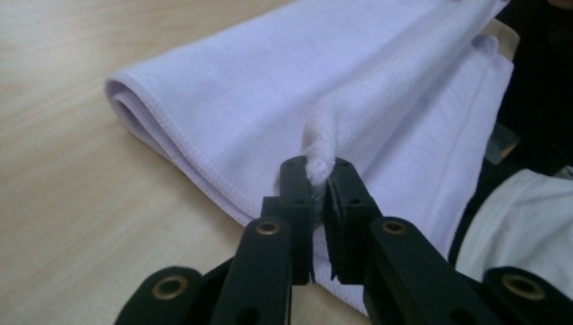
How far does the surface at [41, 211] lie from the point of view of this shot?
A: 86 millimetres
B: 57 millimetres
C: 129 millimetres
C: 129 millimetres

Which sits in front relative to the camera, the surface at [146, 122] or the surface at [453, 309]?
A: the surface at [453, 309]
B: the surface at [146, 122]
A: the surface at [453, 309]

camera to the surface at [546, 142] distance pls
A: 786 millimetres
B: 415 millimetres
B: 415 millimetres

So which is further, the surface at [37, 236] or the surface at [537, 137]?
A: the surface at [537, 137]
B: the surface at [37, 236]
A: the surface at [537, 137]

